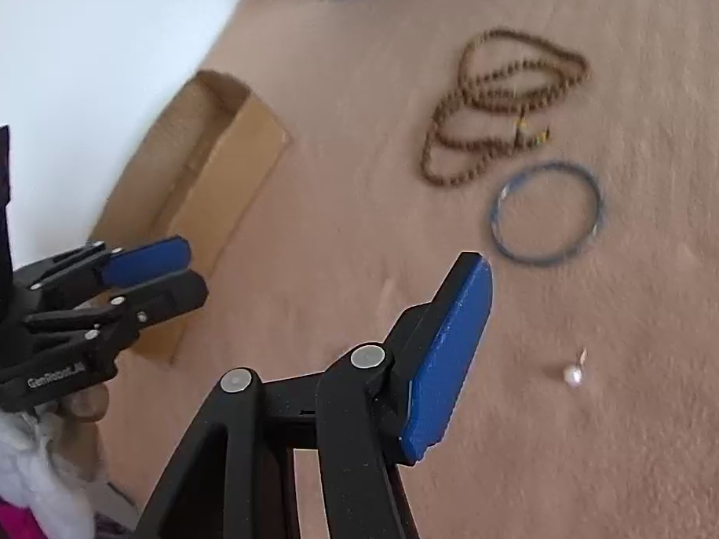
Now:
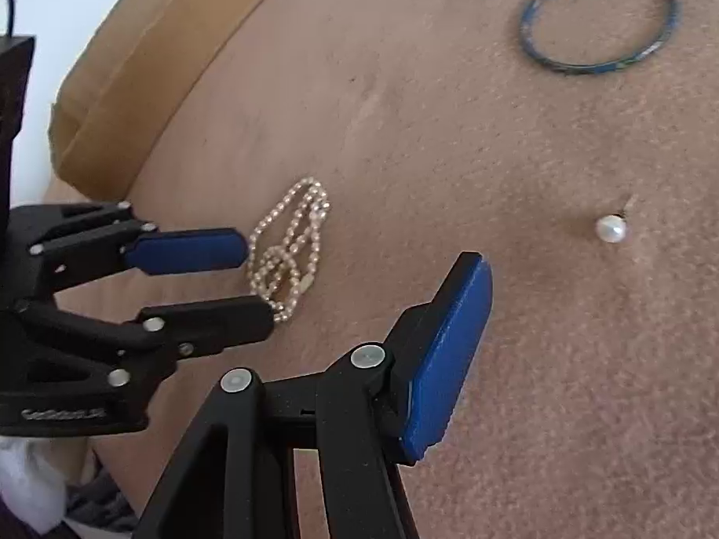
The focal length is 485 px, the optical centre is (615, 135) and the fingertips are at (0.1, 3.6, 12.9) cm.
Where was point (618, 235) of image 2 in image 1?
[577, 378]
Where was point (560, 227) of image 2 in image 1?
[540, 375]
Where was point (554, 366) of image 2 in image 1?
[548, 460]
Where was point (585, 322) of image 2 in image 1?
[564, 433]
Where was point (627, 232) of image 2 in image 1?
[583, 375]
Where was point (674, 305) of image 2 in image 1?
[619, 417]
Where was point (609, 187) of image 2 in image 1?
[569, 346]
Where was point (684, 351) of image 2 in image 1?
[628, 444]
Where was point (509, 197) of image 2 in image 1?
[503, 358]
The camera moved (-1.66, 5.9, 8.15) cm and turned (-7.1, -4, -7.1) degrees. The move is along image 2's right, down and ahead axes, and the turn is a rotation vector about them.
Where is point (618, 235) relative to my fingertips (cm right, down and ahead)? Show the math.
Match in image 1: (577, 378)
Lens distortion: too large to triangulate
Depth ≈ 15.1 cm
Right of the camera = (x − centre x) × depth ÷ focal length = (618 − 615) × 15.1 ÷ 485 = 0.1 cm
Down from the camera = (y − centre y) × depth ÷ focal length = (235 − 135) × 15.1 ÷ 485 = 3.1 cm
Offset = (right, down, depth) − fingertips = (0.1, 3.1, 15.1) − (0.1, 3.6, 12.9) = (0.0, -0.5, 2.2) cm
Would the fingertips close on that exact spot? no
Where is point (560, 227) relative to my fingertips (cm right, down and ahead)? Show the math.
Match in image 1: (540, 375)
Lens distortion: too large to triangulate
Depth ≈ 15.8 cm
Right of the camera = (x − centre x) × depth ÷ focal length = (560 − 615) × 15.8 ÷ 485 = -1.8 cm
Down from the camera = (y − centre y) × depth ÷ focal length = (227 − 135) × 15.8 ÷ 485 = 3.0 cm
Offset = (right, down, depth) − fingertips = (-1.8, 3.0, 15.8) − (0.1, 3.6, 12.9) = (-1.9, -0.6, 2.9) cm
Would the fingertips close on that exact spot? no
